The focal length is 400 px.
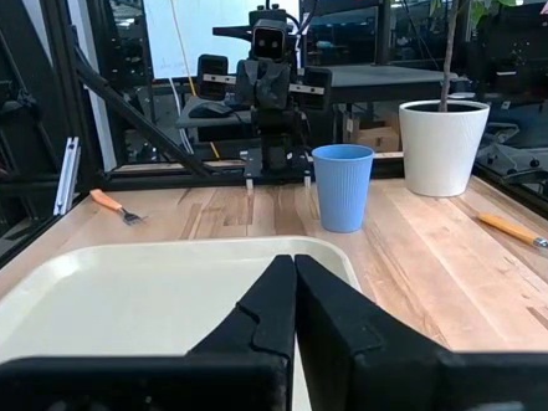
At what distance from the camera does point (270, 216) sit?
61.2 centimetres

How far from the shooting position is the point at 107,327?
379 mm

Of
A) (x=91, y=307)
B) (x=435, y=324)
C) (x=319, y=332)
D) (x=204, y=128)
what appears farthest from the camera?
(x=204, y=128)

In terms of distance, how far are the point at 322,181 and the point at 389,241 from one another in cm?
11.4

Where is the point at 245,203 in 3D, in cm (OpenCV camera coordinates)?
(-4.8, -0.4, 67.2)

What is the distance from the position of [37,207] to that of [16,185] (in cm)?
6.0

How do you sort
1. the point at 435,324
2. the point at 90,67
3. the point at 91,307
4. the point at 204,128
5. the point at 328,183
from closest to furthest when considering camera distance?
the point at 435,324
the point at 91,307
the point at 328,183
the point at 90,67
the point at 204,128

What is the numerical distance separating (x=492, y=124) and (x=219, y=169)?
3176mm

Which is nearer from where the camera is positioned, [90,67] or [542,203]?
[542,203]

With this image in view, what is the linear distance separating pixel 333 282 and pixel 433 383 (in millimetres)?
48

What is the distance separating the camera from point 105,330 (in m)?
0.373

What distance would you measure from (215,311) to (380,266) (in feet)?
0.642

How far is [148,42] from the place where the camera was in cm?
288.2

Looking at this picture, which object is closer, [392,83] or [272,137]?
[272,137]

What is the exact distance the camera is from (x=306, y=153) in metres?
0.793

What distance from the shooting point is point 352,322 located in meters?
0.069

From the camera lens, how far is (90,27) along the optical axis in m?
3.136

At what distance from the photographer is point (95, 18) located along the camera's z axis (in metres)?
3.122

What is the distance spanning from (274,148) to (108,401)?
0.710 meters

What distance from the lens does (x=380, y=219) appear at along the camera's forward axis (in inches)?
23.12

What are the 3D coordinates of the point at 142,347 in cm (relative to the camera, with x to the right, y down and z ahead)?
(-11.6, 12.4, 35.2)

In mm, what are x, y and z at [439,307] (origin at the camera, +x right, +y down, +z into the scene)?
(158, 97, 393)

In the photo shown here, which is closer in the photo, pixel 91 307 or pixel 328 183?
pixel 91 307
